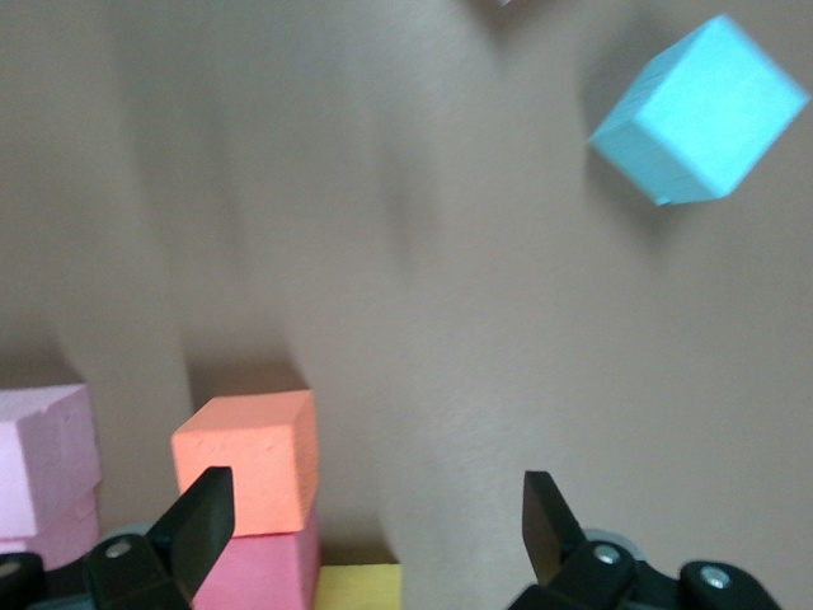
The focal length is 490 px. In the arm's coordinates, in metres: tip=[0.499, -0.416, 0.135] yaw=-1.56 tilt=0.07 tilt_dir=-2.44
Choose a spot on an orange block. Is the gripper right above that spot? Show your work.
Orange block: pixel (261, 435)
Where the gripper would land: (384, 379)
Error right in the image ≈ -0.062 m
Error up in the image ≈ -0.011 m
Image right, in the arm's axes = (cos(yaw), sin(yaw)) = (cos(-1.56), sin(-1.56)) = (0.011, -1.000)
Image up, in the arm's axes = (-sin(yaw), cos(yaw)) = (1.000, 0.011)
Move = error right × image right + error up × image up = -0.062 × (0.011, -1.000) + (-0.011) × (1.000, 0.011) = (-0.012, 0.062) m
Goal = tip + move = (0.499, -0.416) + (-0.012, 0.062) = (0.487, -0.354) m
Distance to move = √((-0.012)² + 0.062²) = 0.063 m
Lined up (within 0.02 m)? 0.063 ≥ 0.02, so no
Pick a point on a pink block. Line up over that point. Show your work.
Pink block: pixel (48, 456)
Where the gripper would land: (384, 379)
Error right in the image ≈ -0.181 m
Error up in the image ≈ -0.026 m
Image right, in the arm's axes = (cos(yaw), sin(yaw)) = (cos(-1.56), sin(-1.56)) = (0.011, -1.000)
Image up, in the arm's axes = (-sin(yaw), cos(yaw)) = (1.000, 0.011)
Move = error right × image right + error up × image up = -0.181 × (0.011, -1.000) + (-0.026) × (1.000, 0.011) = (-0.028, 0.181) m
Goal = tip + move = (0.499, -0.416) + (-0.028, 0.181) = (0.471, -0.235) m
Distance to move = √((-0.028)² + 0.181²) = 0.183 m
Lined up before moving (within 0.02 m)? 0.183 ≥ 0.02, so no
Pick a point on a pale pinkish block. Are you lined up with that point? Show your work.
Pale pinkish block: pixel (71, 534)
Where the gripper would land: (384, 379)
Error right in the image ≈ -0.187 m
Error up in the image ≈ -0.081 m
Image right, in the arm's axes = (cos(yaw), sin(yaw)) = (cos(-1.56), sin(-1.56)) = (0.011, -1.000)
Image up, in the arm's axes = (-sin(yaw), cos(yaw)) = (1.000, 0.011)
Move = error right × image right + error up × image up = -0.187 × (0.011, -1.000) + (-0.081) × (1.000, 0.011) = (-0.083, 0.186) m
Goal = tip + move = (0.499, -0.416) + (-0.083, 0.186) = (0.416, -0.230) m
Distance to move = √((-0.083)² + 0.186²) = 0.204 m
Lined up (within 0.02 m)? 0.204 ≥ 0.02, so no
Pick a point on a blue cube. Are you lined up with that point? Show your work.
Blue cube: pixel (709, 104)
Where the gripper would land: (384, 379)
Error right in the image ≈ 0.159 m
Error up in the image ≈ 0.145 m
Image right, in the arm's axes = (cos(yaw), sin(yaw)) = (cos(-1.56), sin(-1.56)) = (0.011, -1.000)
Image up, in the arm's axes = (-sin(yaw), cos(yaw)) = (1.000, 0.011)
Move = error right × image right + error up × image up = 0.159 × (0.011, -1.000) + 0.145 × (1.000, 0.011) = (0.147, -0.157) m
Goal = tip + move = (0.499, -0.416) + (0.147, -0.157) = (0.646, -0.573) m
Distance to move = √(0.147² + (-0.157)²) = 0.215 m
Lined up (within 0.02 m)? 0.215 ≥ 0.02, so no
